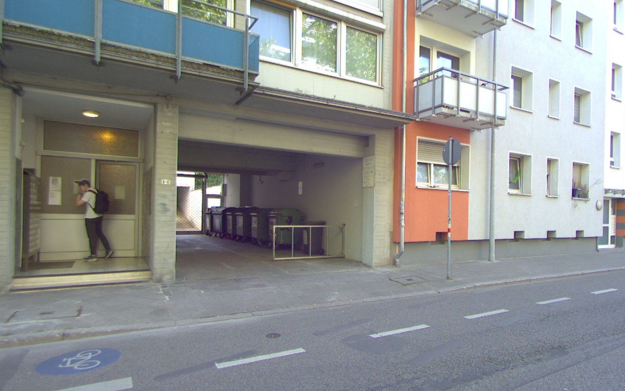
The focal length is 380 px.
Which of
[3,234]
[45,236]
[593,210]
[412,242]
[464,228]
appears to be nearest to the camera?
[3,234]

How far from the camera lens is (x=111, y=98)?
7539 mm

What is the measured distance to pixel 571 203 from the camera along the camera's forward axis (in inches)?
555

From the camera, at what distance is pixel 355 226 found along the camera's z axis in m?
11.0

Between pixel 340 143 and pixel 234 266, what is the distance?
407cm

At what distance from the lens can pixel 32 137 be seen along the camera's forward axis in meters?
8.72

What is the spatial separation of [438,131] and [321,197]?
164 inches

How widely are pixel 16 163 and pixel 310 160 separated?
8.27m

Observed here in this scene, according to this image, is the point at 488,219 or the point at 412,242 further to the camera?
the point at 488,219

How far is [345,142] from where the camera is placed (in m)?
10.3

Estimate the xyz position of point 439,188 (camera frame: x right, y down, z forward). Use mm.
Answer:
(3651, -181, 10886)

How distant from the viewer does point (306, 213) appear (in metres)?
13.7

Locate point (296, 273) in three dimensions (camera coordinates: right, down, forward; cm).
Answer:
(-35, 168, 861)

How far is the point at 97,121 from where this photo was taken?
30.8ft

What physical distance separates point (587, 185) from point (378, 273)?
11.2m

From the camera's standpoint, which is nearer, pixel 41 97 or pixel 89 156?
pixel 41 97

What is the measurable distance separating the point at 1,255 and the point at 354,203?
7791 mm

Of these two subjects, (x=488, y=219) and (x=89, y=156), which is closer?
(x=89, y=156)

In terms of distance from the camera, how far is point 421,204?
34.7ft

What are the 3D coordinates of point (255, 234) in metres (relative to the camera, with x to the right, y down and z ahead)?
(-2.16, 1.42, 14.58)

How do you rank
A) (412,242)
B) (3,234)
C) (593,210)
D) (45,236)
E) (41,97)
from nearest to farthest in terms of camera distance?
(3,234) < (41,97) < (45,236) < (412,242) < (593,210)

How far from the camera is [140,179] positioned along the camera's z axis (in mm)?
9660

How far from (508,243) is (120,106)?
1189 cm
